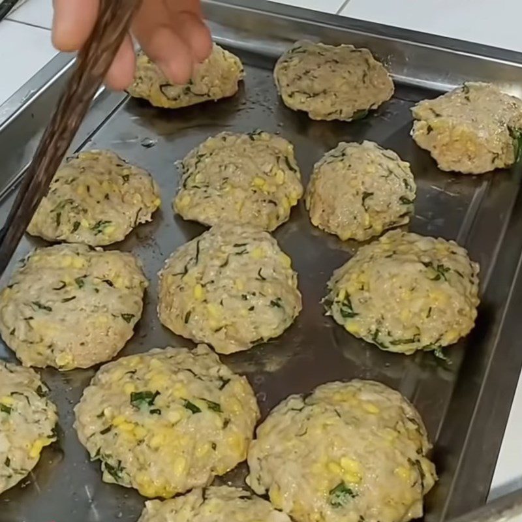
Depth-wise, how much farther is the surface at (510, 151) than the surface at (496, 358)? 10.6 cm.
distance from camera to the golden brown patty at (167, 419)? 55.4 cm.
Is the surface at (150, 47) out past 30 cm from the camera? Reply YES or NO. YES.
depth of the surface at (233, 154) 66.8 cm.
